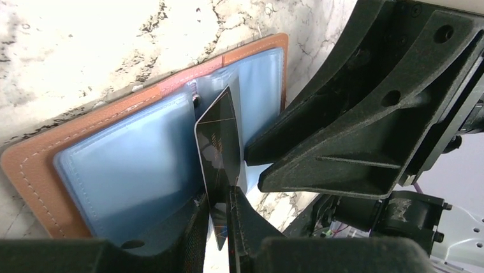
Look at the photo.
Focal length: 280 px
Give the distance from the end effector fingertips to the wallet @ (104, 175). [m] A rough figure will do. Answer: approximately 0.06 m
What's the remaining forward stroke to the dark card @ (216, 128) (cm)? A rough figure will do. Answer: approximately 1 cm
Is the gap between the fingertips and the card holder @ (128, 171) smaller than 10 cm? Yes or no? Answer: yes
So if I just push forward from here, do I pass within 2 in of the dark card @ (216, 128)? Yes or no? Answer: yes
